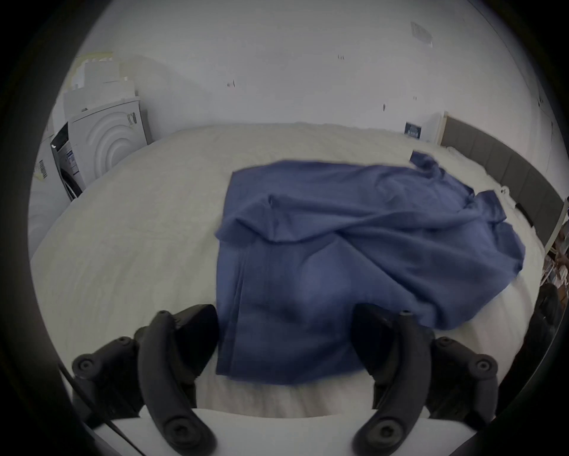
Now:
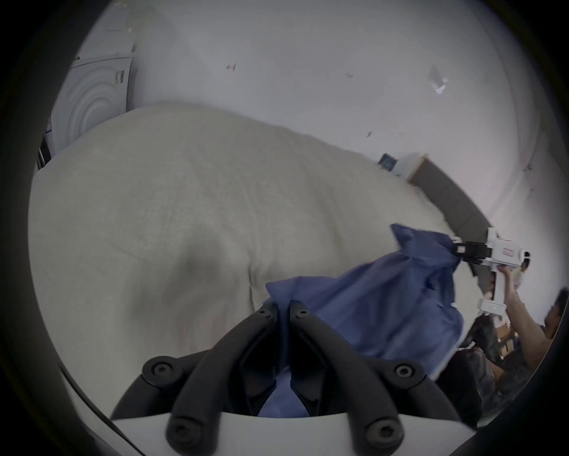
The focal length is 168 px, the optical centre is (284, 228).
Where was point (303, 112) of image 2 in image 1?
[312, 103]
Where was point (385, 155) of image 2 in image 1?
[407, 124]
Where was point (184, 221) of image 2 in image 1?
[198, 196]
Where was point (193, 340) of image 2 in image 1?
[187, 299]
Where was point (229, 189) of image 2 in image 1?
[244, 167]
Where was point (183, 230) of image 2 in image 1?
[196, 202]
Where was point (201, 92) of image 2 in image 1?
[212, 114]
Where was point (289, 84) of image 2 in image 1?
[289, 81]
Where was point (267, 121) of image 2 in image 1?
[282, 122]
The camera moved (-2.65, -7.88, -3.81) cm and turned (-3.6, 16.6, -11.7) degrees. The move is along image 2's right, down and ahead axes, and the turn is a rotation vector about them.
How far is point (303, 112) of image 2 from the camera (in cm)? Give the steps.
In image 1: (312, 103)
Lens distortion: too large to triangulate
Estimated depth ≈ 85.4 cm
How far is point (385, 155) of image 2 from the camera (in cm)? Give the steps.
In image 1: (407, 124)
Lens distortion: too large to triangulate
Estimated depth ≈ 111.6 cm
